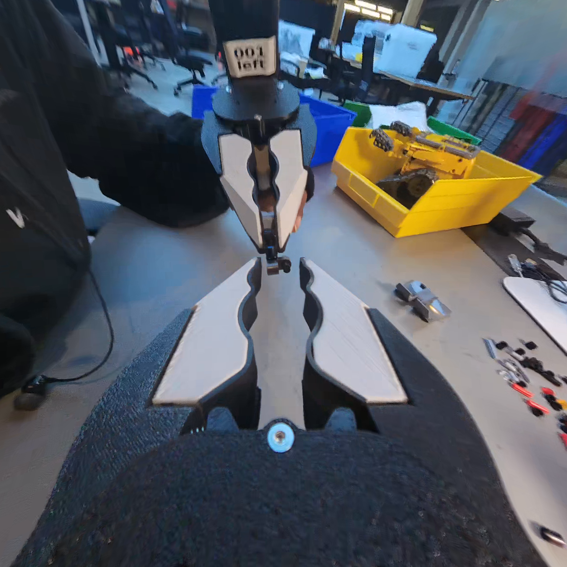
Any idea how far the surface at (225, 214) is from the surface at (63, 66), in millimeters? 215 mm
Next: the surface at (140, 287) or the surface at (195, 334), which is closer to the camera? The surface at (195, 334)
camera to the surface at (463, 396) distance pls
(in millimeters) 218 mm
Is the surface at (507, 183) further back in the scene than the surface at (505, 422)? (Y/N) Y
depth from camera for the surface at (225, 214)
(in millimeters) 357 mm
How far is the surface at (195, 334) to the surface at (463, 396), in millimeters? 253 mm
